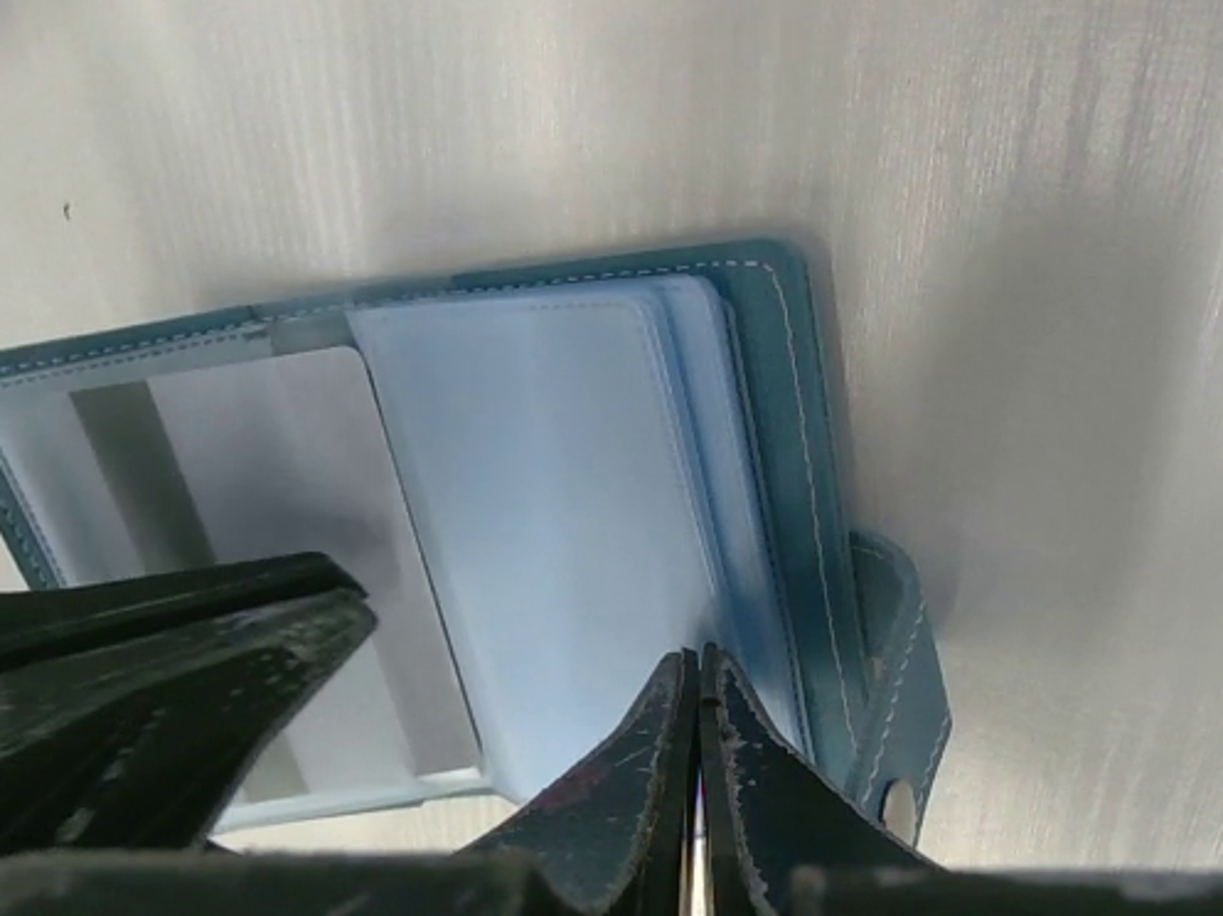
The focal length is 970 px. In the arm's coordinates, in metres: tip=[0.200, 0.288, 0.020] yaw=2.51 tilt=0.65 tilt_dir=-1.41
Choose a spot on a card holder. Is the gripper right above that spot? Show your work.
Card holder: pixel (820, 616)
Spot straight below the gripper: (730, 643)
Offset right in the image ≈ 0.018 m
Offset up in the image ≈ 0.014 m
Image right, in the arm's axes = (cos(yaw), sin(yaw)) = (cos(2.51), sin(2.51)) = (-0.807, 0.590)
Image up, in the arm's axes = (-sin(yaw), cos(yaw)) = (-0.590, -0.807)
Move = offset right × image right + offset up × image up = 0.018 × (-0.807, 0.590) + 0.014 × (-0.590, -0.807) = (-0.023, -0.001) m
Goal = tip + move = (0.200, 0.288) + (-0.023, -0.001) = (0.177, 0.287) m
Length of the move = √((-0.023)² + (-0.001)²) = 0.023 m
Lined up (within 0.02 m)? 0.023 ≥ 0.02, so no
